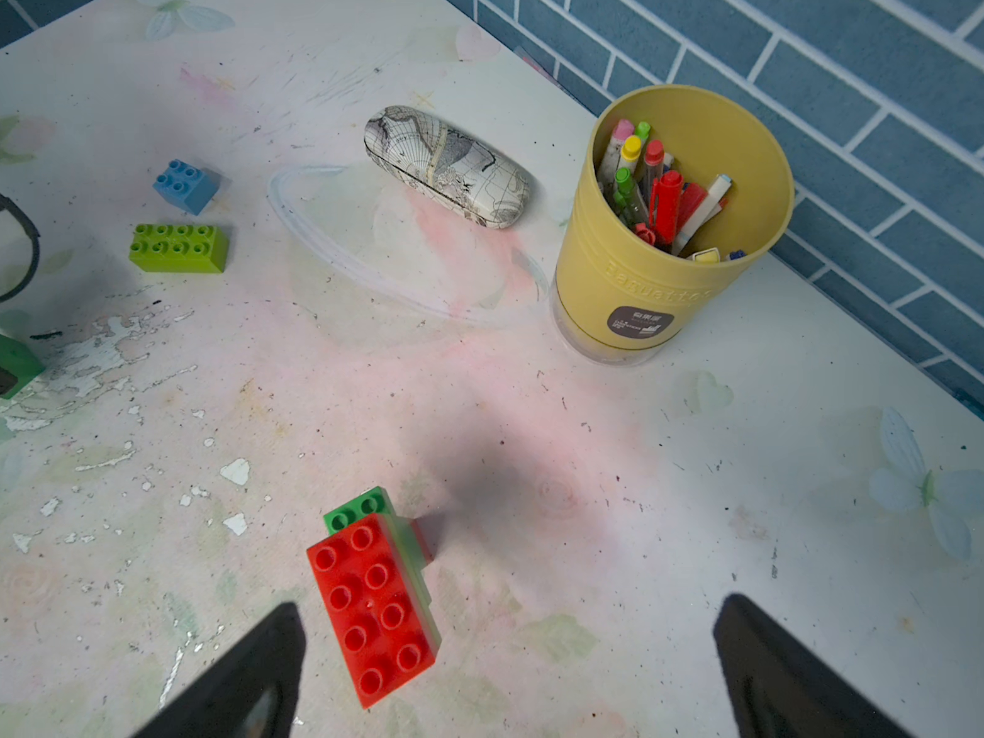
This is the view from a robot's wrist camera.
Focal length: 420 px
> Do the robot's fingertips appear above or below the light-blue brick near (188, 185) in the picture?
Below
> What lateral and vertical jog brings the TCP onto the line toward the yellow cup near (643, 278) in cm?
7.8 cm to the right and 2.4 cm up
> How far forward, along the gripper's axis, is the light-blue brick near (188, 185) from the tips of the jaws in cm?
34.2 cm
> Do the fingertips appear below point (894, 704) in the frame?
No
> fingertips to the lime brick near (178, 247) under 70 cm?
Yes
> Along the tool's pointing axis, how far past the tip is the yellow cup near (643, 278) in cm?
17.7 cm
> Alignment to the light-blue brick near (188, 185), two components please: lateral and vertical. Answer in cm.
28.4 cm to the left and 5.8 cm up
